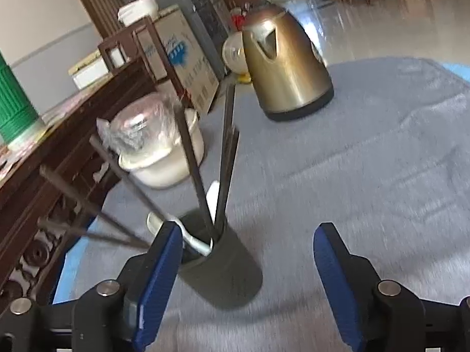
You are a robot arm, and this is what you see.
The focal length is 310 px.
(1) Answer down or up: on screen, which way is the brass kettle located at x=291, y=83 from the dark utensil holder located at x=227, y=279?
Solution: up
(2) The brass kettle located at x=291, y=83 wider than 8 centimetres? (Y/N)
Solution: Y
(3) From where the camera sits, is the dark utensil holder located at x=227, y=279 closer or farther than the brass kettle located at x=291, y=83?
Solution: closer
